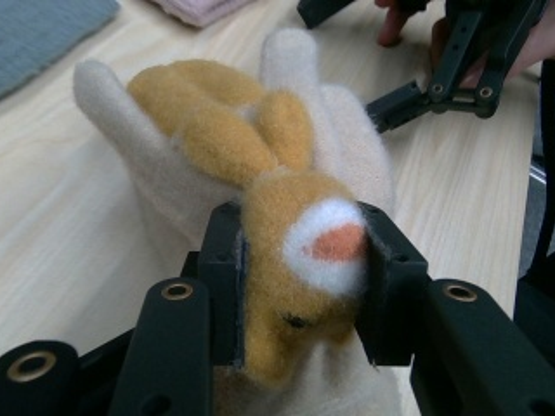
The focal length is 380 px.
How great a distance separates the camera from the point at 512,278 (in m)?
0.214

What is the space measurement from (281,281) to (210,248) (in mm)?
17

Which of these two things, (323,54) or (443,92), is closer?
(443,92)

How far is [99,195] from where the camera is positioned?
170 millimetres

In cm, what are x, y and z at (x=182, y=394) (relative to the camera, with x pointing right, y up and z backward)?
(-1.2, -2.4, -4.8)

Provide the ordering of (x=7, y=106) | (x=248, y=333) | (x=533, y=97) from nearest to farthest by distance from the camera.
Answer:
(x=248, y=333), (x=7, y=106), (x=533, y=97)

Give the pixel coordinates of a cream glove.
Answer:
(144, 186)

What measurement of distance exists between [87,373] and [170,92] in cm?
8.5

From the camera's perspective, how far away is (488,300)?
2.76 inches

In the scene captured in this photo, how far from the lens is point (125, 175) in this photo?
177 millimetres

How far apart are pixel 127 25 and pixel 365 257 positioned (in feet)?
0.693

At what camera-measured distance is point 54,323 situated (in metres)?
0.142

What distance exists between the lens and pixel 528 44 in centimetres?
21.5

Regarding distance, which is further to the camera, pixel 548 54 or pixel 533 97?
pixel 533 97

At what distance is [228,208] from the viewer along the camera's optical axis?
9.7cm

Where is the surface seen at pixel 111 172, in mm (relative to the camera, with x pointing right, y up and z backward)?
(-79, 17, -176)

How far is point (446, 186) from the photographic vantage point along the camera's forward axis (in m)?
0.231

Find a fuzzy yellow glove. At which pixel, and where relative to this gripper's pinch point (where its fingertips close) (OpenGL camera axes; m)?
[285,234], offset (-0.003, 0.001, 0.029)

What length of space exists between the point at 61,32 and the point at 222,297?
19.5cm
